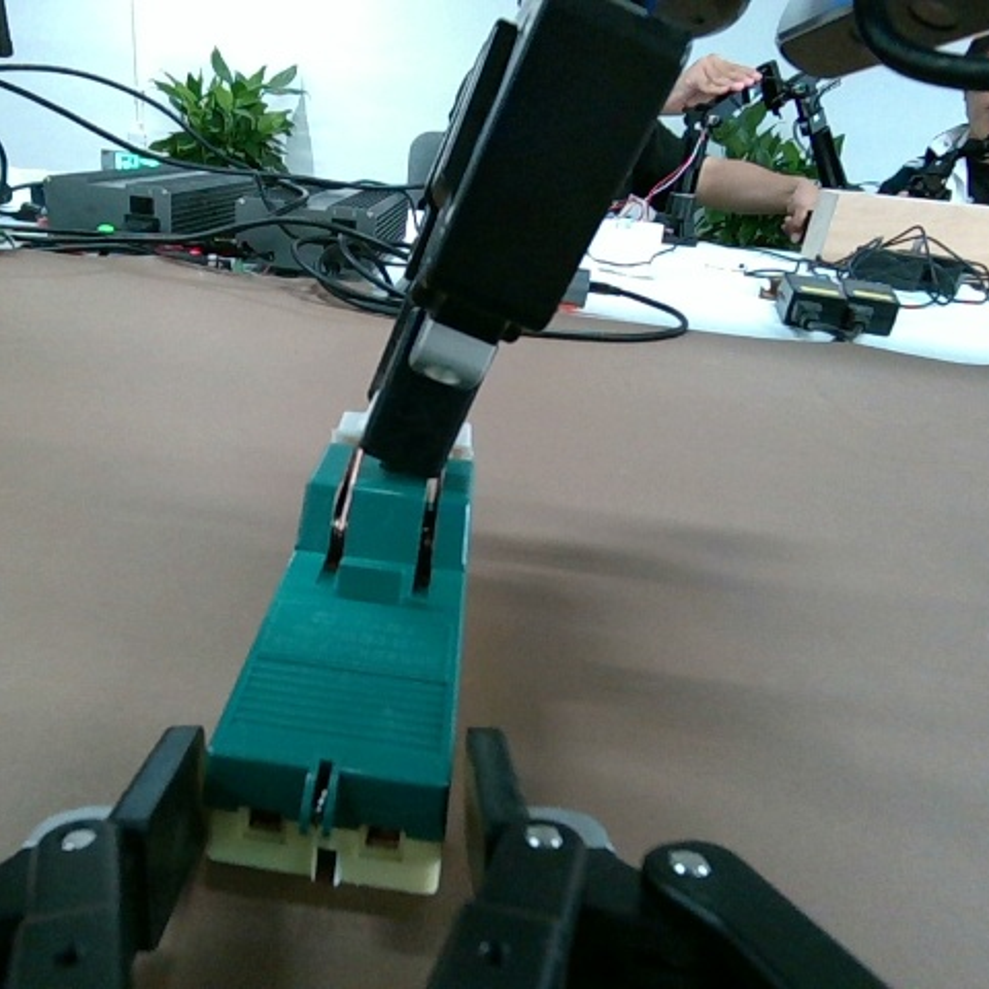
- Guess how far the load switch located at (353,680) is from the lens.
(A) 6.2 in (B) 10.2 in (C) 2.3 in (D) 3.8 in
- (A)
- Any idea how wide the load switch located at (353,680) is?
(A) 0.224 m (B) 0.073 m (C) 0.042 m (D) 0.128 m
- (C)
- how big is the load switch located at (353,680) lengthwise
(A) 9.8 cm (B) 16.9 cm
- (A)
